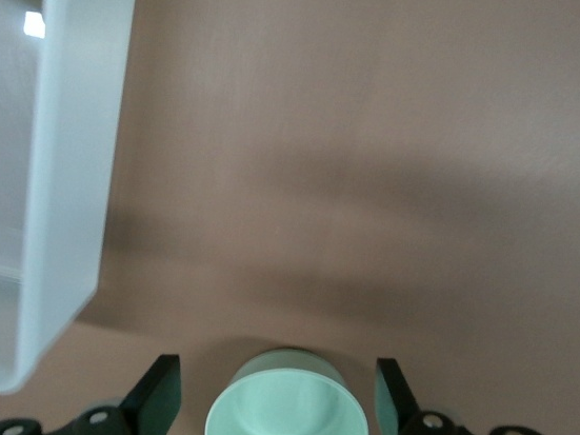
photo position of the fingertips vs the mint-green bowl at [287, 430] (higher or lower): higher
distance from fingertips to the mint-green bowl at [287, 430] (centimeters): 21.2
